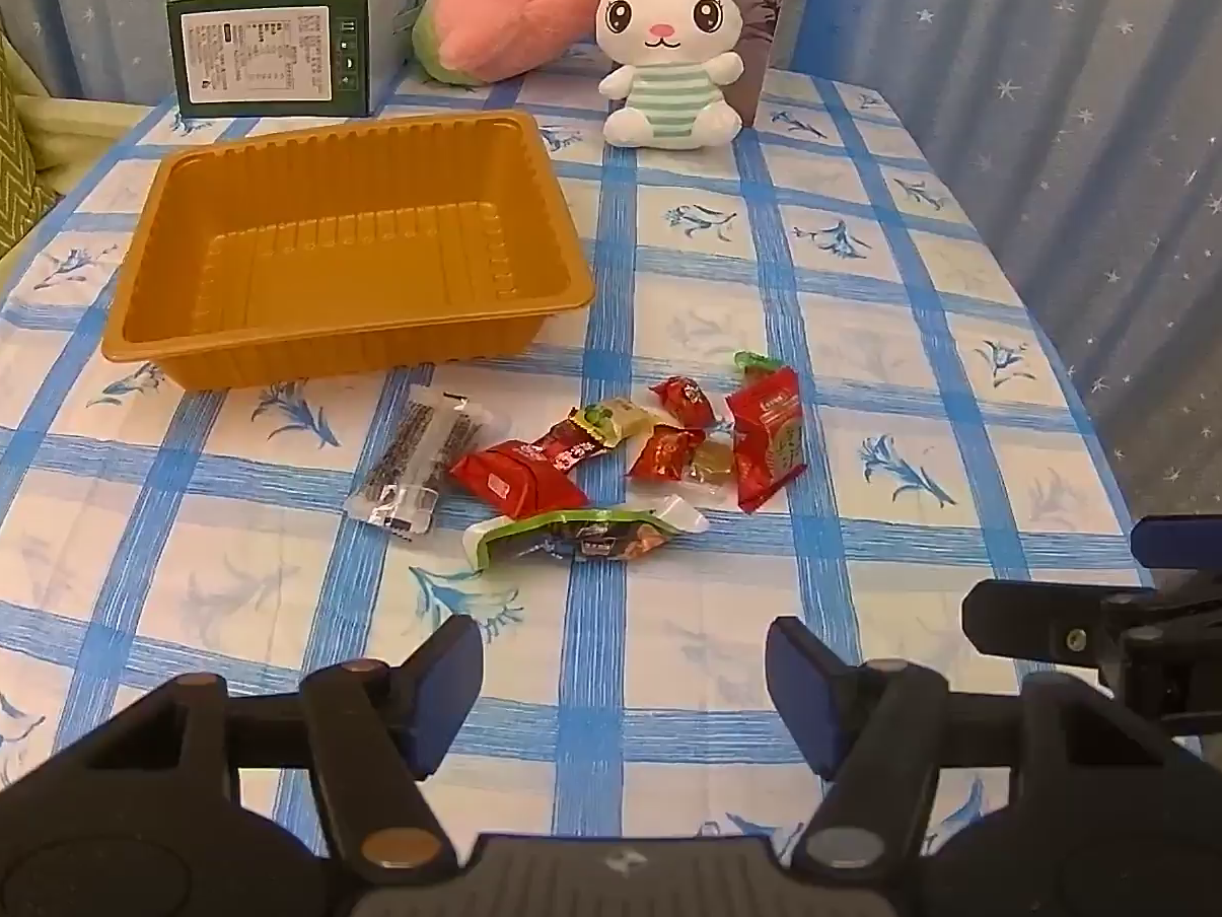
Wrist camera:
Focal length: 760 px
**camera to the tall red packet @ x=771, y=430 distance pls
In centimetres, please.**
37.6

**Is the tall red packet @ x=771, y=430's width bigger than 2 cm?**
Yep.

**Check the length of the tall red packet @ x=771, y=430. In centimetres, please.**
6.3

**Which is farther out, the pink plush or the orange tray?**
pink plush

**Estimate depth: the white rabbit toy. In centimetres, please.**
54.5

